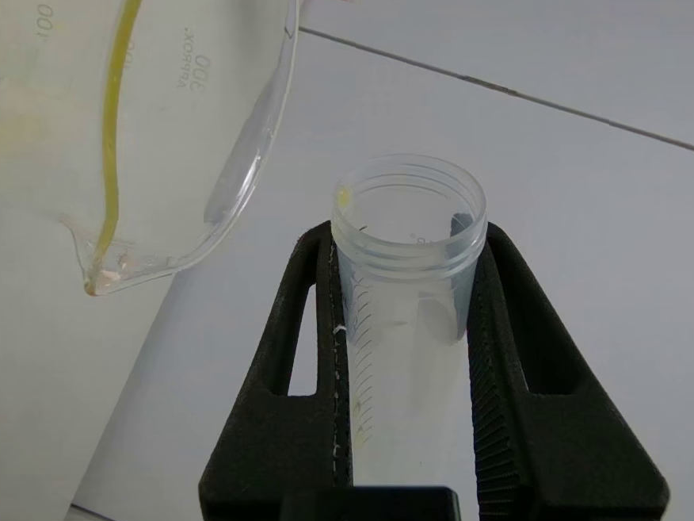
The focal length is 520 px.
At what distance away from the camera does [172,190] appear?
324 mm

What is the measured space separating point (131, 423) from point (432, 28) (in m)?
0.387

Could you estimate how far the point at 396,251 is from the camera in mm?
143

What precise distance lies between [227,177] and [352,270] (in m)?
0.269

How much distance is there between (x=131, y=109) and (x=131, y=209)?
0.185ft

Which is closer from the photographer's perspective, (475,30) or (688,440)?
(688,440)

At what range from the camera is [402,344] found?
0.161 metres

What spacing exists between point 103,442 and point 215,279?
0.135 m

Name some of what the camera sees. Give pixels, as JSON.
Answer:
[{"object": "clear test tube", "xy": [403, 300]}]

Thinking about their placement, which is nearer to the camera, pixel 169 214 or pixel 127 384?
pixel 169 214

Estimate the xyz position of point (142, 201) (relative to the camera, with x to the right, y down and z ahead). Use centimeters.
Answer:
(-11.6, -3.3, 29.5)

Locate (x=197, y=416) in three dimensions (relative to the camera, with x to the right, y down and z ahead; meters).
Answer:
(-0.104, 0.109, 0.362)

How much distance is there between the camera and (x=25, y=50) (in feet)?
0.599

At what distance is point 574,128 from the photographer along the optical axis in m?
0.406

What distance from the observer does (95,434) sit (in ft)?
1.087

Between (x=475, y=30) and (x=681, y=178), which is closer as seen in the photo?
(x=681, y=178)

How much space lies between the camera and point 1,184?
0.633ft

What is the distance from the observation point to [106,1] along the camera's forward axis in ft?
0.699
